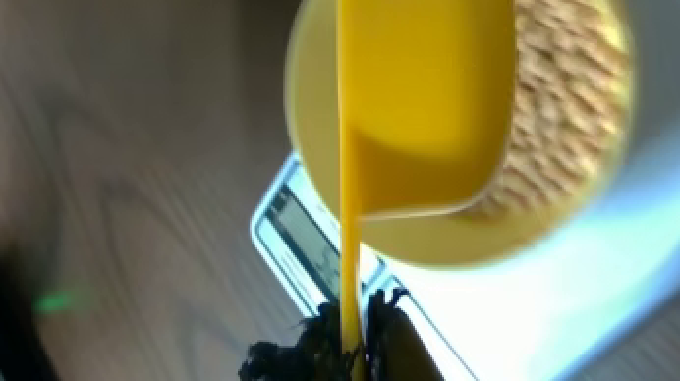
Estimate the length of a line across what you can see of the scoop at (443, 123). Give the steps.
Physical size ≈ 2.9 cm
Edges: (340, 123), (510, 123)
Size in the image = 510 − 340 = 170 px
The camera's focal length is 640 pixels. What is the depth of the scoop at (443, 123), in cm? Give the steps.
Distance from the camera = focal length × physical size / size in the image = 640 × 2.9 / 170 = 10.9 cm
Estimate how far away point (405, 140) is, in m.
0.100
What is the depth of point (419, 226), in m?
0.226
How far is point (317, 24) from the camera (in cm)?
23.1
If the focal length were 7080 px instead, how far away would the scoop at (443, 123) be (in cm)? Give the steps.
Distance from the camera = focal length × physical size / size in the image = 7080 × 2.9 / 170 = 120.8 cm
